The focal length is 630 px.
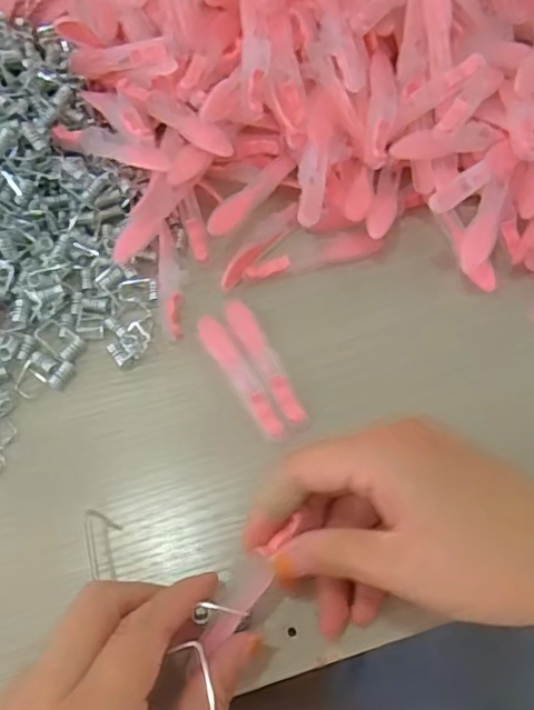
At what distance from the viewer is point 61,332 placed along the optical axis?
0.32 meters

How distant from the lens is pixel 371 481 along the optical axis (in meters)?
0.23

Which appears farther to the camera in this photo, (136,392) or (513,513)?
(136,392)

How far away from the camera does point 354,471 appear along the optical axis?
22.9 cm

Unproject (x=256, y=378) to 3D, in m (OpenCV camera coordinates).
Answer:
(-0.005, 0.012, 0.310)

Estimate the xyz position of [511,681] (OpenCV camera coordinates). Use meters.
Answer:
(0.159, 0.213, 0.406)

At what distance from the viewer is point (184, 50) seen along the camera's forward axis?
344mm

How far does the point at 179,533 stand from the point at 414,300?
0.17 metres

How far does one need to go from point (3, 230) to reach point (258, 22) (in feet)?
0.57

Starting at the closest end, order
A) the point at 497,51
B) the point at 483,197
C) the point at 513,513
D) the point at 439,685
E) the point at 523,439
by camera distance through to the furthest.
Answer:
1. the point at 513,513
2. the point at 523,439
3. the point at 483,197
4. the point at 497,51
5. the point at 439,685

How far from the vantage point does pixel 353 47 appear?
0.34 metres

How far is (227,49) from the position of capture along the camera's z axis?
1.165 ft

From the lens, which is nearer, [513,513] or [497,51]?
[513,513]

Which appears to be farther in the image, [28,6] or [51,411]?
[28,6]

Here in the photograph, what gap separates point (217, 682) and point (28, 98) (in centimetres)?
31.1

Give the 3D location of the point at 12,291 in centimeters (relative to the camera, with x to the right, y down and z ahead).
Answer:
(-13.1, -3.3, 32.5)

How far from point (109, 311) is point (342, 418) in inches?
5.22

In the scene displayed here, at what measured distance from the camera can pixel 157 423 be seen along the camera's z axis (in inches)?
12.08

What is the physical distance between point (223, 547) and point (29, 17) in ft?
1.10

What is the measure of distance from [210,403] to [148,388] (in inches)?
1.32

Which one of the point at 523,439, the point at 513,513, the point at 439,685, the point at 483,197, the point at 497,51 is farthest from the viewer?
the point at 439,685

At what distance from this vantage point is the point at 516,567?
21.0 centimetres

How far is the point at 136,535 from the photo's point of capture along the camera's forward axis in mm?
277
